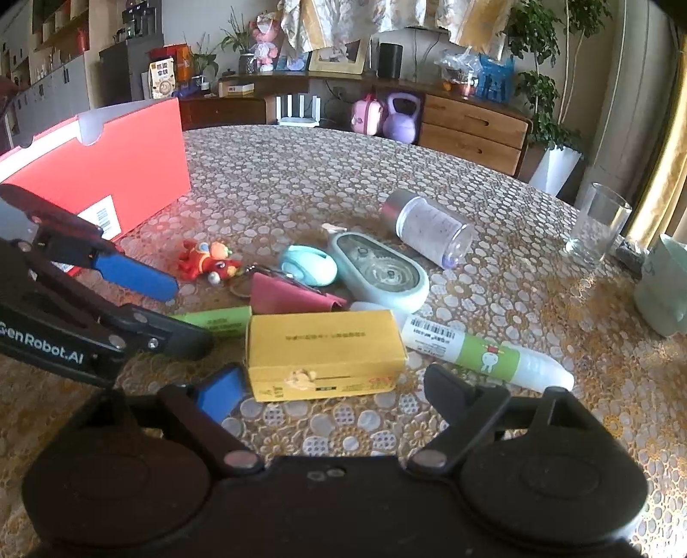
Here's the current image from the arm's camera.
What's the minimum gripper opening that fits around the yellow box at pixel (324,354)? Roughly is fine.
roughly 4 cm

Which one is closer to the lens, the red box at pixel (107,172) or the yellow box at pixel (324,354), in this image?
the yellow box

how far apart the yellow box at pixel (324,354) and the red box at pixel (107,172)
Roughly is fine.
roughly 24 cm

